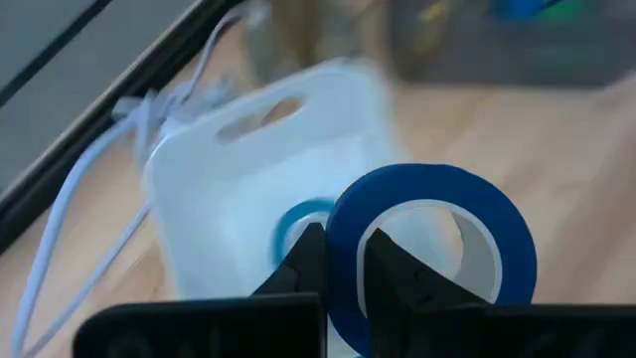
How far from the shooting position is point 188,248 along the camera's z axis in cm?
18.4

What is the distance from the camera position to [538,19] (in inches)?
9.72

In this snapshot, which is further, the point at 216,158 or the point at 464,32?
the point at 464,32

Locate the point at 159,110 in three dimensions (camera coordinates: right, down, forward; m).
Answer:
(-0.120, -0.053, 0.240)

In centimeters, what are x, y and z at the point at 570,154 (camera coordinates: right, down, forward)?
(18.4, -2.0, 23.4)

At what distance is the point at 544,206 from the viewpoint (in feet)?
0.742

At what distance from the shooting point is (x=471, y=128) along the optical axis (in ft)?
0.813

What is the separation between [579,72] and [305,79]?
0.217 meters

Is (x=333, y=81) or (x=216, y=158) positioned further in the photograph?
(x=216, y=158)

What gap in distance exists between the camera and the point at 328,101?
20.1cm

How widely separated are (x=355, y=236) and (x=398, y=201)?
18 millimetres

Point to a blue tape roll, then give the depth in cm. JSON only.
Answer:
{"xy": [429, 254], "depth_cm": 21.5}

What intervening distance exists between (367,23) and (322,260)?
265mm

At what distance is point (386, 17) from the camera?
28.0 cm

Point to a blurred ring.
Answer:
[303, 224]

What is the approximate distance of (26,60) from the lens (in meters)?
1.520

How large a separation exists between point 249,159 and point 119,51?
161.8 centimetres

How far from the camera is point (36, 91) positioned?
146.0 cm

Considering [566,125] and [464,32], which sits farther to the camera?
[464,32]
